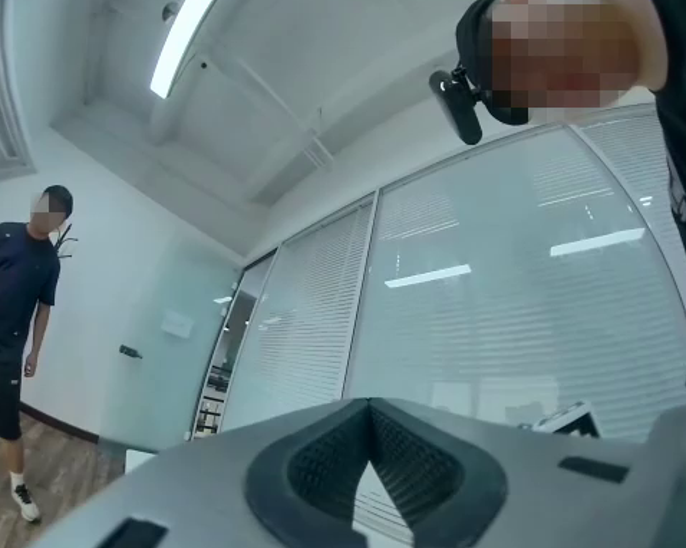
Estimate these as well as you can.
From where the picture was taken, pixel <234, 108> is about 1.9 meters away.
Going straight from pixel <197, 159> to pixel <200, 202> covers 0.6 meters.
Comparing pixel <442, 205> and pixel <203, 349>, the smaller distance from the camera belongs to pixel <442, 205>.
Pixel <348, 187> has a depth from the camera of 1.6 meters.
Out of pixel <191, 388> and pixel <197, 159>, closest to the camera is pixel <191, 388>.
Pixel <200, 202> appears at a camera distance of 2.4 meters.
